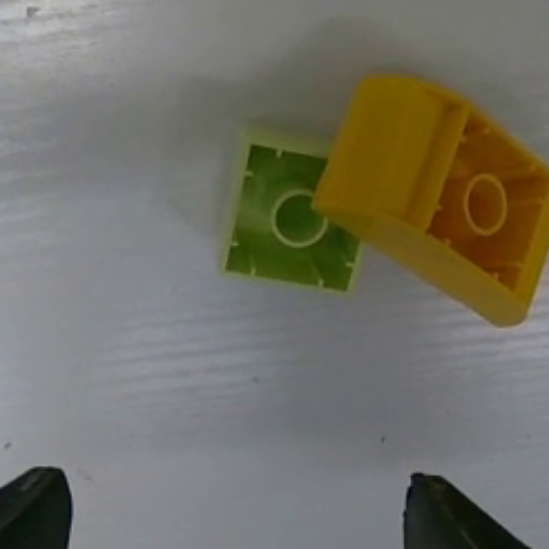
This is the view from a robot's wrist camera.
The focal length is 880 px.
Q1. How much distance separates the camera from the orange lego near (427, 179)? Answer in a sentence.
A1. The orange lego near (427, 179) appears at a camera distance of 18.0 centimetres.

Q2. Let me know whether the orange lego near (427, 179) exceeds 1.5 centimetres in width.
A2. yes

